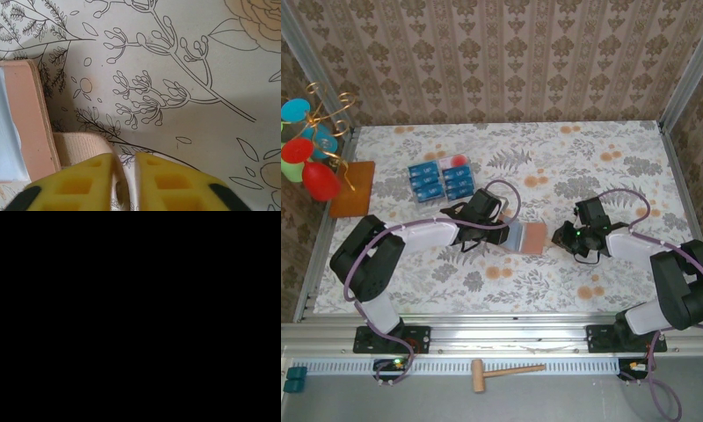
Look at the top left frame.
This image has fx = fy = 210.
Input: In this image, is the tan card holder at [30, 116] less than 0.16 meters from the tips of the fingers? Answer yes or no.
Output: yes
